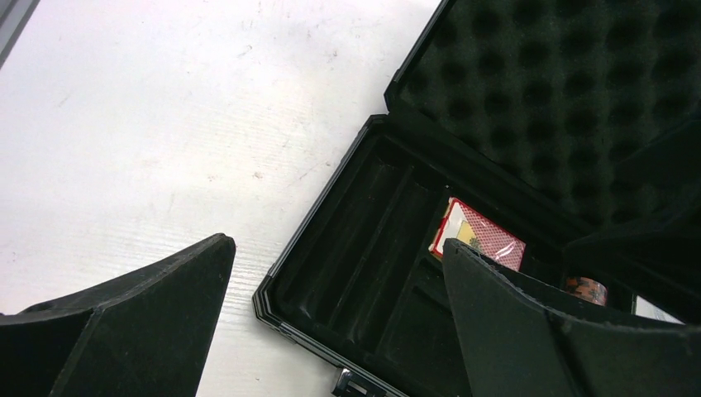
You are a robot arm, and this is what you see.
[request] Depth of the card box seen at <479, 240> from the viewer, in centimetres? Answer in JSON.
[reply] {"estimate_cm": 34.8}
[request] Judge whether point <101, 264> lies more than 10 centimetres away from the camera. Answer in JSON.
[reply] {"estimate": true}
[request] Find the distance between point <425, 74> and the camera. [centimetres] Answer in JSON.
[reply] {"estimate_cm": 33.1}
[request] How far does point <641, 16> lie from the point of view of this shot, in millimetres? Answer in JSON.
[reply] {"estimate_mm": 282}
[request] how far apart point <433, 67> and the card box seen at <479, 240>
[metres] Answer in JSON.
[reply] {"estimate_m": 0.169}
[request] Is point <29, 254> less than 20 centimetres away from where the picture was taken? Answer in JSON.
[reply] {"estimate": false}
